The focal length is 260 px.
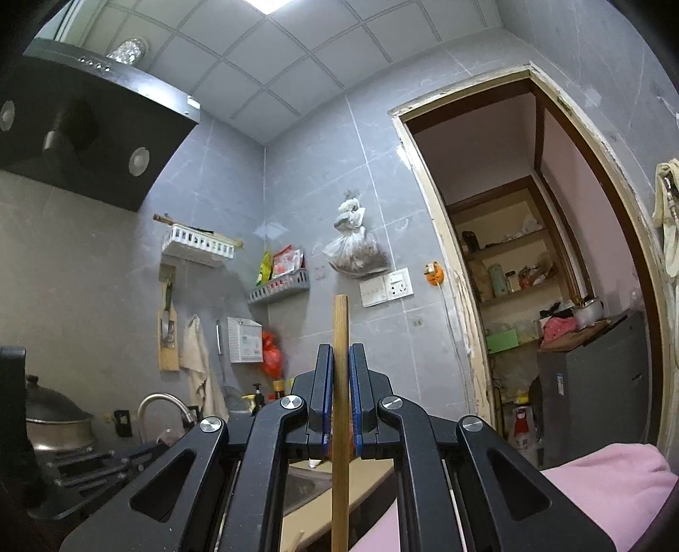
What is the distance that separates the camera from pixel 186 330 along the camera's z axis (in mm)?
750

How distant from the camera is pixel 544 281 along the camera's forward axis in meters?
1.50

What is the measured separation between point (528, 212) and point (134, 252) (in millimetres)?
2495

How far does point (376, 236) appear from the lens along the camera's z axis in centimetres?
87.8

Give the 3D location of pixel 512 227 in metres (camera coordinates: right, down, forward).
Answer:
(1.420, -0.452, 1.741)

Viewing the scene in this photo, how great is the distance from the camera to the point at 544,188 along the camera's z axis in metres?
1.43

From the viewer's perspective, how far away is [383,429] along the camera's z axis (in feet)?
0.23

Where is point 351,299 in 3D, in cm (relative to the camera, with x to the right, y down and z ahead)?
(4.9, 5.4, 88.5)

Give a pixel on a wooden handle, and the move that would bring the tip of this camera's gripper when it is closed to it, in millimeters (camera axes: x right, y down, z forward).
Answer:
(340, 339), offset (0, -9, -3)

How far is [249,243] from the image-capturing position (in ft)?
3.70

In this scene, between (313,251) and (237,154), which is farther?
(237,154)

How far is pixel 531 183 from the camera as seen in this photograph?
5.105 feet

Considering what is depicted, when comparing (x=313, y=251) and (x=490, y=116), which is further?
(x=490, y=116)

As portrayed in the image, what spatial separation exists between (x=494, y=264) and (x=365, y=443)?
2133 mm

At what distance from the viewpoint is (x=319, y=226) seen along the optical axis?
3.373 feet

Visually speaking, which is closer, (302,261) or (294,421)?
(294,421)

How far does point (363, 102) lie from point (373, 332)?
104.9 centimetres

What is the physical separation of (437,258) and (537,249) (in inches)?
60.96
